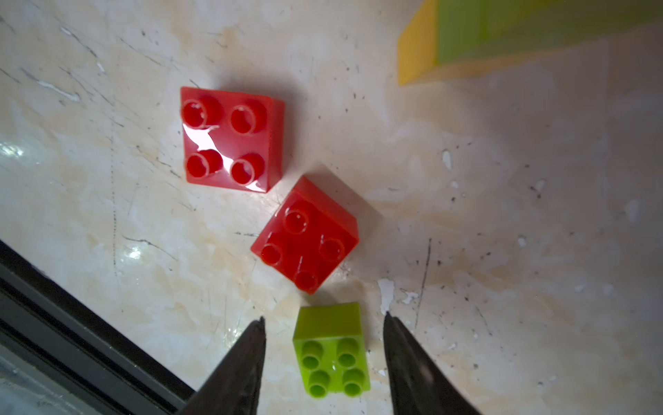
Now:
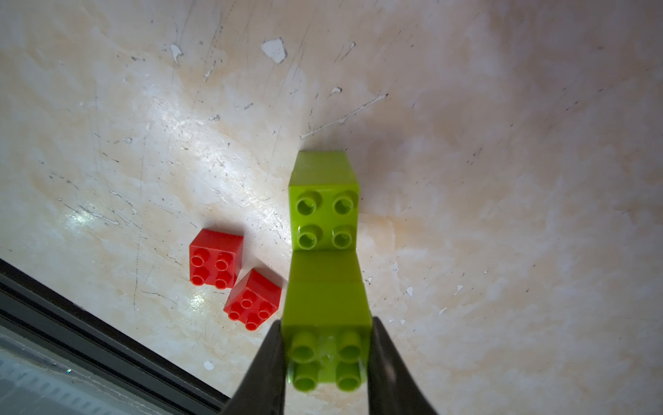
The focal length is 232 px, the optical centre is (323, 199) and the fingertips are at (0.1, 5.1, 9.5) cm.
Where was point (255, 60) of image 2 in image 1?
out of view
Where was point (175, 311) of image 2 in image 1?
[177, 276]
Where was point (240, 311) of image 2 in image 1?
[284, 244]
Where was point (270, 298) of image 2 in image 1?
[341, 219]
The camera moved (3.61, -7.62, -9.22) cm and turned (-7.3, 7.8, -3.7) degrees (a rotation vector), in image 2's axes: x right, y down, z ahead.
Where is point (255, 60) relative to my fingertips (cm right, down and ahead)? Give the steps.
In image 1: out of view, so can't triangulate
Depth ≈ 13.2 cm
Right of the camera ≈ -3.9 cm
Down from the camera ≈ -7.3 cm
From the fingertips = (right, down, depth) - fingertips = (-3.9, -7.3, 13.2) - (0.1, 5.1, 9.5) = (-4.0, -12.4, 3.7) cm
Would closing now pinch that exact spot? no
